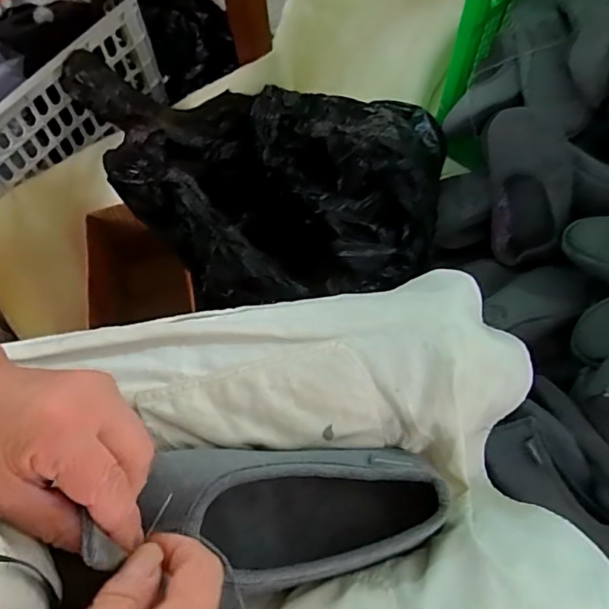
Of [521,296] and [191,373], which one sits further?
[521,296]

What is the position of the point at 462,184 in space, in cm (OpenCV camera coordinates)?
(23.4, -17.8, 77.9)

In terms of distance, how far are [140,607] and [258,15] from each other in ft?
2.51

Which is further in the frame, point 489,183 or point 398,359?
point 489,183

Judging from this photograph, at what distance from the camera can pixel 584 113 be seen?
71.4 cm

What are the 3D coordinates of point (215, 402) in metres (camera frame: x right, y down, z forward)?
(-0.059, 0.064, 0.343)

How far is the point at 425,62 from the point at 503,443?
925 mm

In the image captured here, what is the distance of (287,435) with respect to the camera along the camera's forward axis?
33.8 cm

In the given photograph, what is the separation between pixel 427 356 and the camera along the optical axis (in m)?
0.34

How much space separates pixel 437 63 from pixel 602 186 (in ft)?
1.78

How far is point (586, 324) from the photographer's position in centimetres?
62.2

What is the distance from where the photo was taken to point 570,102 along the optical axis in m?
0.71

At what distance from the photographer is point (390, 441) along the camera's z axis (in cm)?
35.9

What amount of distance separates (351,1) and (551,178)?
2.435 ft

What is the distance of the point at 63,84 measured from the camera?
756mm

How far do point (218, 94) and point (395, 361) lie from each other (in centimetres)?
61.5

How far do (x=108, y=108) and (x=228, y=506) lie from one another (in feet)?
2.12

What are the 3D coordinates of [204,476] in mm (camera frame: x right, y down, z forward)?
(-57, 99, 302)

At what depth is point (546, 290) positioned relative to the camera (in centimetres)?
71.2

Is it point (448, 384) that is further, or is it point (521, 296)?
point (521, 296)

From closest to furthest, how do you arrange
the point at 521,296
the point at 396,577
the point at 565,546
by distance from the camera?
1. the point at 396,577
2. the point at 565,546
3. the point at 521,296

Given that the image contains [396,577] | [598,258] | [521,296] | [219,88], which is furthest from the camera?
[219,88]

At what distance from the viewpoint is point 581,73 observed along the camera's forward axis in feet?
2.25
